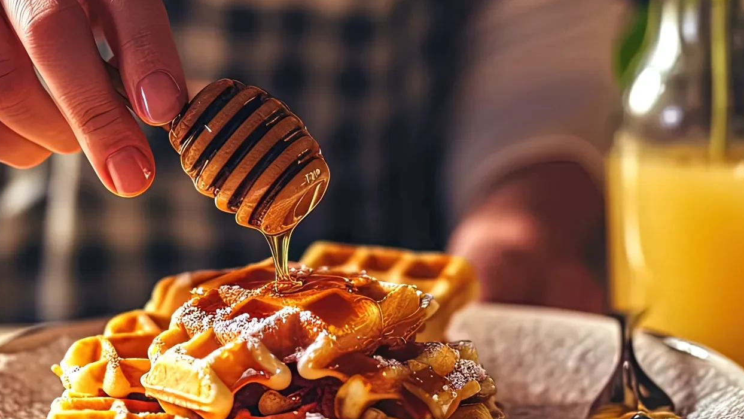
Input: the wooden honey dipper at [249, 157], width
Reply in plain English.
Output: I'd put it at 3.7 centimeters.
